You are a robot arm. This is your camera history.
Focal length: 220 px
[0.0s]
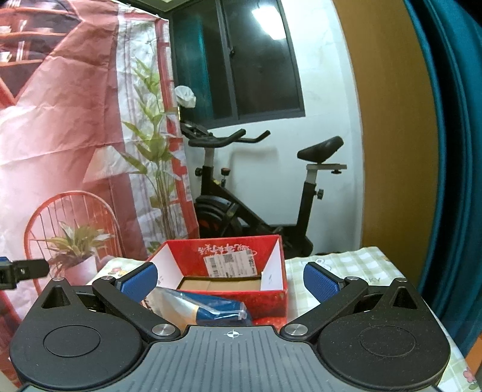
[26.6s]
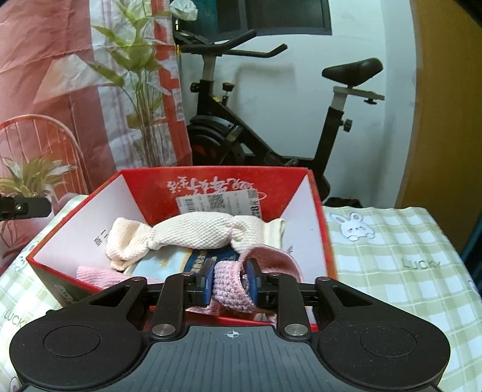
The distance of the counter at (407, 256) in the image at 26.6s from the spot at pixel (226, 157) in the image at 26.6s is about 90.4cm.
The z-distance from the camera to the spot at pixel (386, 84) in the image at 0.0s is 51.8cm.
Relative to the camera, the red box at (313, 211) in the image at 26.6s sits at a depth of 22.2cm.
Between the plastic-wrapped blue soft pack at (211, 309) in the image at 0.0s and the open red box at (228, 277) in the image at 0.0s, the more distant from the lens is the open red box.
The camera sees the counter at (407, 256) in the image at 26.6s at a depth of 28.7cm.
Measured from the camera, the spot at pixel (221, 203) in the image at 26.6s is 34.1cm away.
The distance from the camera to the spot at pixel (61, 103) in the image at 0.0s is 55.0cm.
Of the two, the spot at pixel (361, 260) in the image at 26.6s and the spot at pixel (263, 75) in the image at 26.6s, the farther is the spot at pixel (263, 75) in the image at 26.6s.
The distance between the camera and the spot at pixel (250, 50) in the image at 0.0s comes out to 134.4cm.
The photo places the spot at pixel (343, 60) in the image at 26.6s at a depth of 80.0cm.
